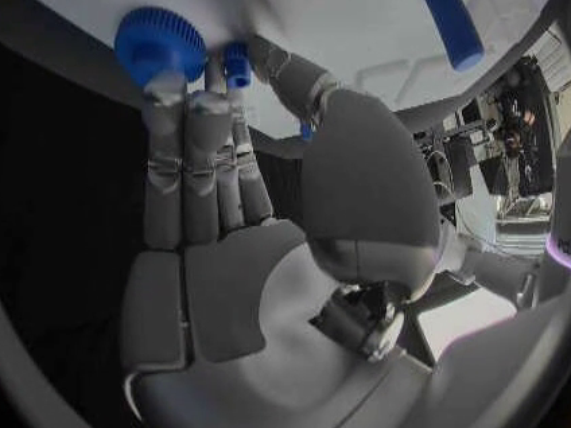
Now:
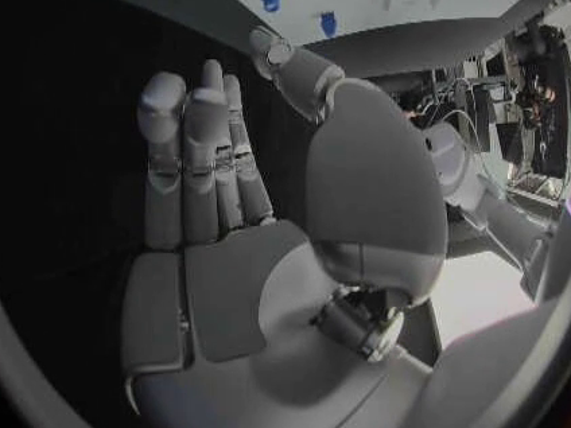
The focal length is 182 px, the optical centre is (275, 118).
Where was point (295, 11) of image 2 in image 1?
[275, 121]
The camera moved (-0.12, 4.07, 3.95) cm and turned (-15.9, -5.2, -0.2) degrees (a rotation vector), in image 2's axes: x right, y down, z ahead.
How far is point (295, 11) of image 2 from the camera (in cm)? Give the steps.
Match in image 1: (275, 121)
Lens distortion: too large to triangulate
Depth ≈ 22.1 cm
